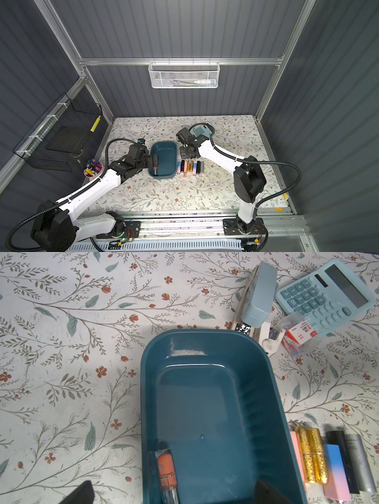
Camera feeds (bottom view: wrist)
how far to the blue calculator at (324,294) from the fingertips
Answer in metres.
0.445
